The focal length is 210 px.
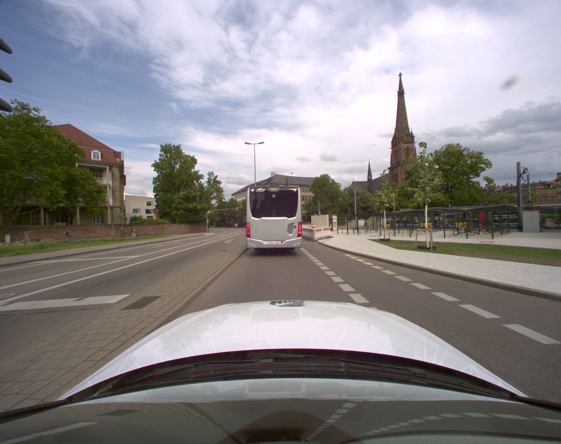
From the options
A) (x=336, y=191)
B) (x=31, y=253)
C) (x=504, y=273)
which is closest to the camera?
(x=504, y=273)

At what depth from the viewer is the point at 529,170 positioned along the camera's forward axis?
2097cm

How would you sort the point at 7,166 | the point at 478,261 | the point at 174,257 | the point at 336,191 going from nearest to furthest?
the point at 478,261
the point at 174,257
the point at 7,166
the point at 336,191

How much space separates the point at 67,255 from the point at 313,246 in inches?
653

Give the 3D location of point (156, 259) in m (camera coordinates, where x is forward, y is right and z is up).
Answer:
(10.18, -6.19, -1.86)

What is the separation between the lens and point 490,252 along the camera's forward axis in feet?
35.3

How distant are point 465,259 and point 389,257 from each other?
2.69 metres

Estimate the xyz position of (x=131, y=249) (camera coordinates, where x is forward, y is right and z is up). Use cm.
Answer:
(1754, -1274, -234)

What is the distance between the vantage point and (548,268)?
6.31 m

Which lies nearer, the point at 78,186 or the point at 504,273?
the point at 504,273

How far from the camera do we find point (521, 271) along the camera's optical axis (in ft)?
19.2

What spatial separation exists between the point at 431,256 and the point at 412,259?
1.63m

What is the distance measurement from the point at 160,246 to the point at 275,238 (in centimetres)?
1368

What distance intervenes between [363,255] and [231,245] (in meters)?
9.90

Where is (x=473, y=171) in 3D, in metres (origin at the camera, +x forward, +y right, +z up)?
(50.52, 45.49, 11.66)

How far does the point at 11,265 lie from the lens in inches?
438

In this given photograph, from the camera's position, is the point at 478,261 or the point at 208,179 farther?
the point at 208,179

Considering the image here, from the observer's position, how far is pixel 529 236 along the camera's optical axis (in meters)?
16.2

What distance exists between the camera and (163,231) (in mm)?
41893

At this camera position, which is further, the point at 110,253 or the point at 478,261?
the point at 110,253

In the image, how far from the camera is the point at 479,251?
11.5m

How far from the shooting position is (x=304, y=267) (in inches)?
280

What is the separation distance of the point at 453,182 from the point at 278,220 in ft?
195
